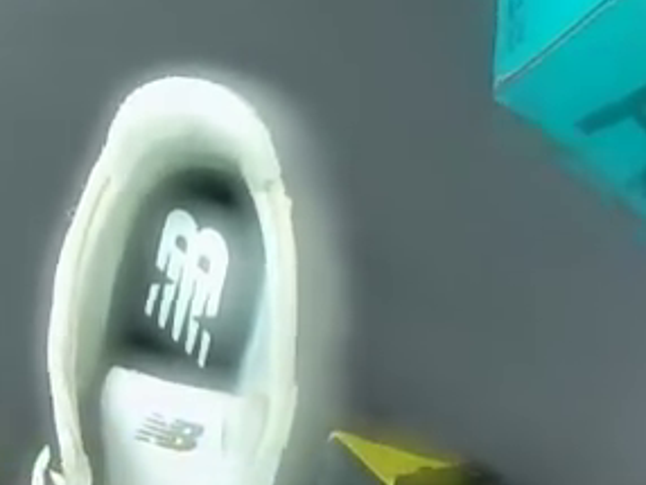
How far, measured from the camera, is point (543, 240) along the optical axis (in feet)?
0.927

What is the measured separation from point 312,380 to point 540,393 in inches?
6.12

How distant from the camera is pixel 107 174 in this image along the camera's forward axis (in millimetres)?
136

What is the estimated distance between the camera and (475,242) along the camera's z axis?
26.8cm

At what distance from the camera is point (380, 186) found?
0.838 ft

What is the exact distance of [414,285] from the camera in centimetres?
25.4

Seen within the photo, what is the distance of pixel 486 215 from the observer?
0.272 m

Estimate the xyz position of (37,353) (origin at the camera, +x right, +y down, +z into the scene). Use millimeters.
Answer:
(-138, 55, 199)

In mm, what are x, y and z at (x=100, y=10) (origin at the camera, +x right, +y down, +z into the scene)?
(-116, -137, 228)

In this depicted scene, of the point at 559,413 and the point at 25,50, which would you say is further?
the point at 559,413

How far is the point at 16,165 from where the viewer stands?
0.207m

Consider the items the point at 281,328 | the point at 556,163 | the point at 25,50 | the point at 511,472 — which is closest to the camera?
the point at 281,328

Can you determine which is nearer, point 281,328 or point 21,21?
point 281,328

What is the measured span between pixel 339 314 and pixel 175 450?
0.424 ft

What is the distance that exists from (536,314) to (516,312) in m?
0.018

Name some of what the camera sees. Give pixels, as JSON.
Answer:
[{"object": "sneaker", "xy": [177, 310]}]

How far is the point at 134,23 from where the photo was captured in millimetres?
232
